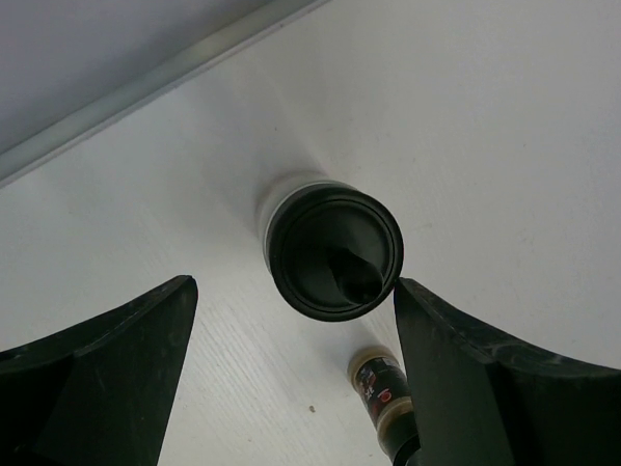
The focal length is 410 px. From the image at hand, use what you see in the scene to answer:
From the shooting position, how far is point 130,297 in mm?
276

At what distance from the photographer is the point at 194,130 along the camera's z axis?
261 millimetres

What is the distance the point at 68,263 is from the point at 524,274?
1.107 feet

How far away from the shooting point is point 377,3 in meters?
0.265

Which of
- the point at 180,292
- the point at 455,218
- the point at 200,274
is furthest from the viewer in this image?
the point at 455,218

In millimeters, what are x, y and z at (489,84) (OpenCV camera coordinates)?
(127, -105, 288)

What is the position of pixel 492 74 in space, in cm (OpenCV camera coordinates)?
(12.8, -11.2, 28.7)

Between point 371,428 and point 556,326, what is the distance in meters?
0.178

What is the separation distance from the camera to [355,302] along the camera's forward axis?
14.6cm

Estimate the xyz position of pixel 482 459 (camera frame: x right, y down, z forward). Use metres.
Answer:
(0.032, 0.042, 0.074)

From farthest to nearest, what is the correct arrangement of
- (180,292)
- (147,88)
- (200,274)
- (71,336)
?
(200,274) → (147,88) → (180,292) → (71,336)

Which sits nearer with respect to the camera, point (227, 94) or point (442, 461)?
point (442, 461)

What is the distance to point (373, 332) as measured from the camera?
31.3 centimetres

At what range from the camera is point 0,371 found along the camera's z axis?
6.2 cm

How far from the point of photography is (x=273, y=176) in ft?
0.905

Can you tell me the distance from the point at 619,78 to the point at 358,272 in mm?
296

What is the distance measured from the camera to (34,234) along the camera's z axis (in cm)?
25.7

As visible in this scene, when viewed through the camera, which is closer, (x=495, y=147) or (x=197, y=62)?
(x=197, y=62)

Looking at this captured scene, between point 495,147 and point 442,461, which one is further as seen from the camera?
point 495,147

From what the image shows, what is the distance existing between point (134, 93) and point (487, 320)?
30.8cm

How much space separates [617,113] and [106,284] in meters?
0.394

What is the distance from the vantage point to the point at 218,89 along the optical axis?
259 mm

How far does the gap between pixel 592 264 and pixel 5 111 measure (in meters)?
0.437
